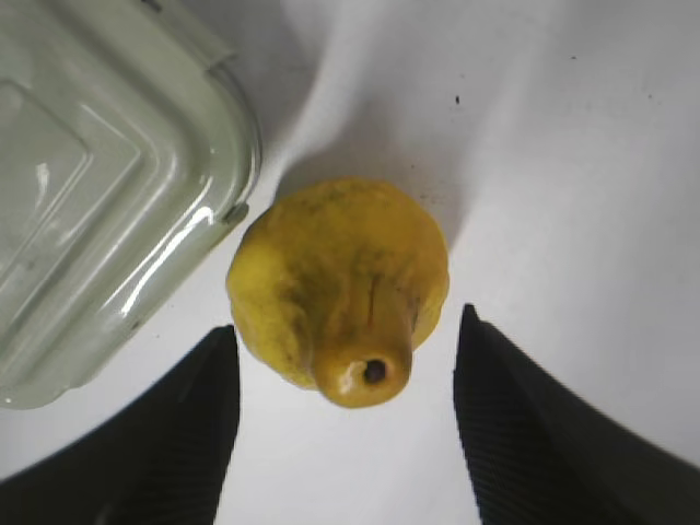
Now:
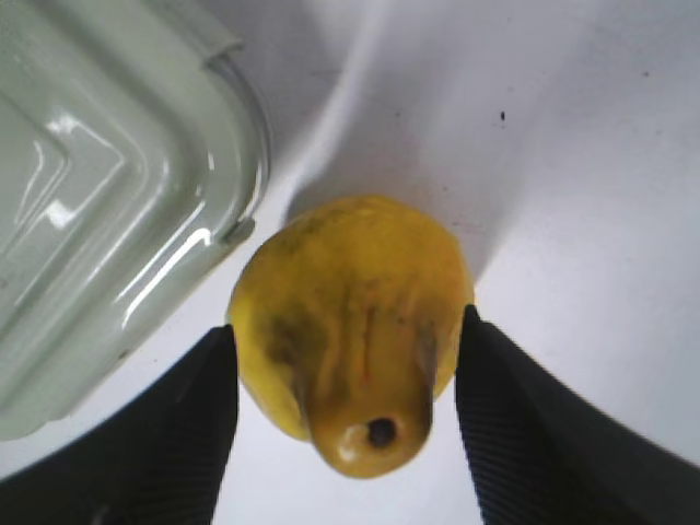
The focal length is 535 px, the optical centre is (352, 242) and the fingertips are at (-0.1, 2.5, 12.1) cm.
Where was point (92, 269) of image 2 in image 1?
[110, 248]
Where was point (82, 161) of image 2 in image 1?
[103, 155]
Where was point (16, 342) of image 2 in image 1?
[43, 315]
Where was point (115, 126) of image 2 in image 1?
[131, 124]
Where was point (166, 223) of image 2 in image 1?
[175, 206]
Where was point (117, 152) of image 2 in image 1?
[134, 147]
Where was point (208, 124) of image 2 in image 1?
[209, 120]
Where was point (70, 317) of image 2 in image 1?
[90, 291]
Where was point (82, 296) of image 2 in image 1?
[101, 272]
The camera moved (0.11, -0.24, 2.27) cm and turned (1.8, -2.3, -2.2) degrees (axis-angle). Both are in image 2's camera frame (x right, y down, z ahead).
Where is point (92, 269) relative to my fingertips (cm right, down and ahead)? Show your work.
In image 1: (110, 248)
Lens distortion: small
Corrected for the turn = (110, 248) rotated by (-1.8, 2.3, 2.2) degrees = (135, 256)
Parallax in x = 135 − 92 = 43 px
Pixels from centre = 135 − 352 = -217 px
Depth = (focal length × move right − pixels from centre × move ahead) ÷ parallax = (535 × 0.11 − (-217) × 2.27) ÷ 43 = (58.85 − (-492.59)) ÷ 43 = 551.44 ÷ 43 = 12.8 cm
Right of the camera = (x − centre x) × depth ÷ focal length = (92 − 352) × 12.8 ÷ 535 = -6.2 cm
Down from the camera = (y − centre y) × depth ÷ focal length = (269 − 242) × 12.8 ÷ 535 = 0.6 cm
Offset = (right, down, depth) − fingertips = (-6.2, 0.6, 12.8) − (-0.1, 2.5, 12.1) = (-6.1, -1.9, 0.7) cm
Would the fingertips close on that exact spot? no
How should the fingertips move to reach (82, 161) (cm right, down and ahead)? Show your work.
In image 1: (103, 155)
Lens distortion: small
Corrected for the turn = (103, 155) rotated by (-1.8, 2.3, 2.2) degrees = (133, 165)
Parallax in x = 133 − 82 = 51 px
Pixels from centre = 133 − 352 = -219 px
Depth = (focal length × move right − pixels from centre × move ahead) ÷ parallax = (535 × 0.11 − (-219) × 2.27) ÷ 51 = (58.85 − (-497.13)) ÷ 51 = 555.98 ÷ 51 = 10.9 cm
Right of the camera = (x − centre x) × depth ÷ focal length = (82 − 352) × 10.9 ÷ 535 = -5.5 cm
Down from the camera = (y − centre y) × depth ÷ focal length = (161 − 242) × 10.9 ÷ 535 = -1.7 cm
Offset = (right, down, depth) − fingertips = (-5.5, -1.7, 10.9) − (-0.1, 2.5, 12.1) = (-5.4, -4.2, -1.2) cm
Would the fingertips close on that exact spot? no
